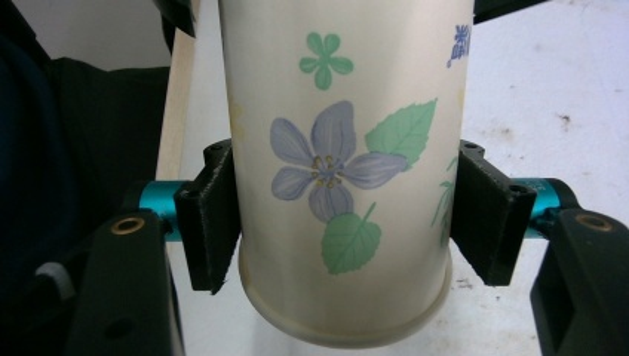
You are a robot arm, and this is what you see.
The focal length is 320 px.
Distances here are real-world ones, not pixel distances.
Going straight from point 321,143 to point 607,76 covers 29.4 centimeters.
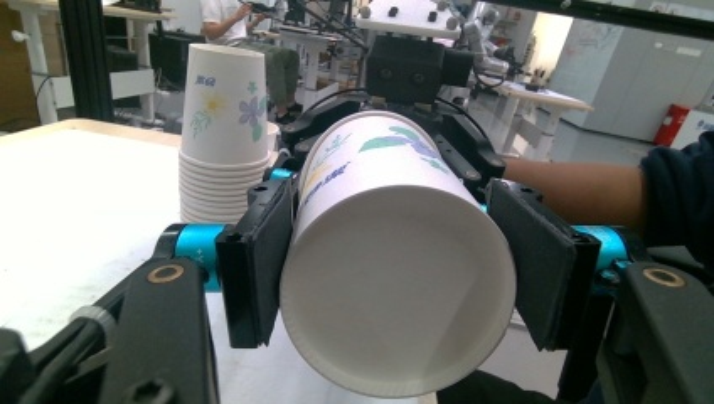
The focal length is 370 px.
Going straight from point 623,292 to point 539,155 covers 295.0 centimeters.
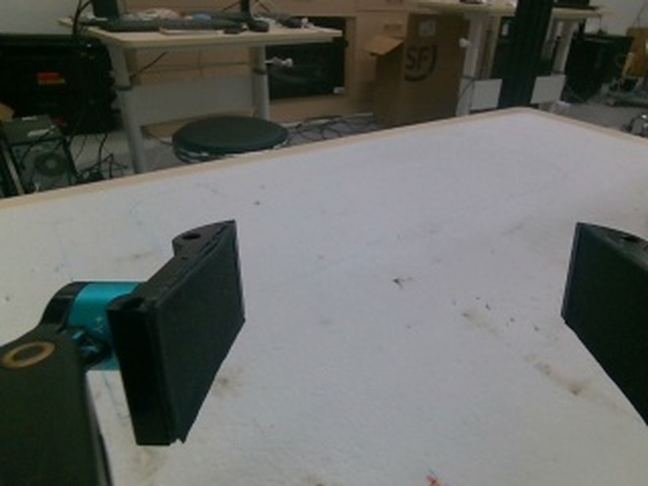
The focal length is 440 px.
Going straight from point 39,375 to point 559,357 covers 23.7 centimeters.
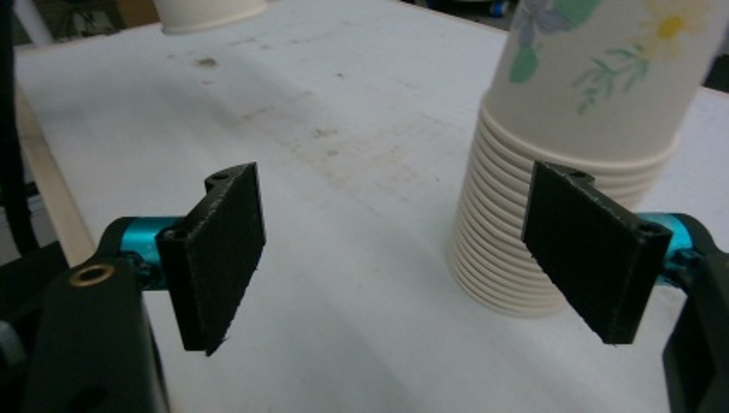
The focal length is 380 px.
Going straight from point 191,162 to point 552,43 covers 25.3 centimeters.
